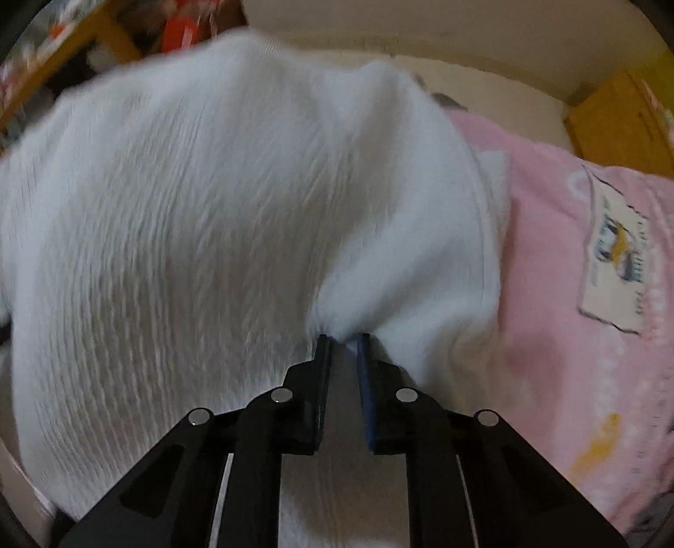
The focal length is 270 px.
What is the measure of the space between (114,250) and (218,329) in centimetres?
5.6

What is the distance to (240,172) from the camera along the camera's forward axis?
9.7cm

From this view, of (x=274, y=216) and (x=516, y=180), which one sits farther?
(x=516, y=180)

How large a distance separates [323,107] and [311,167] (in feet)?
0.130

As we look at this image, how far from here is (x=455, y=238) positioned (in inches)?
3.84

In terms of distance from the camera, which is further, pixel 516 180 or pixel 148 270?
pixel 516 180

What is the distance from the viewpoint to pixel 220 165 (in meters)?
0.096

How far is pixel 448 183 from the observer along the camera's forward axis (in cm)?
10.4

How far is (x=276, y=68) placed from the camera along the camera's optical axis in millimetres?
118

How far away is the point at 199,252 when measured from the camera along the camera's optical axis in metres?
0.091

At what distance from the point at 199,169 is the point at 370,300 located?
0.087 meters

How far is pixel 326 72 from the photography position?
129mm

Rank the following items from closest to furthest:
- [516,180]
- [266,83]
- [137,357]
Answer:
[137,357], [266,83], [516,180]

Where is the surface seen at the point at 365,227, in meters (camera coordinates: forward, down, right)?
(0.107, -0.019, 0.011)

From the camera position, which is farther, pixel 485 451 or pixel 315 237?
pixel 315 237

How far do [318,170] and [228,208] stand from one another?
0.040 metres

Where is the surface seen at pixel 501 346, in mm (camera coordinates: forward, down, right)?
(110, 35, 81)

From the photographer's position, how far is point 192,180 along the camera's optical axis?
0.092 meters

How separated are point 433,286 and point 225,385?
0.090 metres

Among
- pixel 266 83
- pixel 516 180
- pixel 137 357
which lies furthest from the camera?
pixel 516 180

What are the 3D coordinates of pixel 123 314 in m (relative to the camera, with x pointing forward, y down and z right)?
(0.079, 0.015, -0.084)

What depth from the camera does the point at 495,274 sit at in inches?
3.83
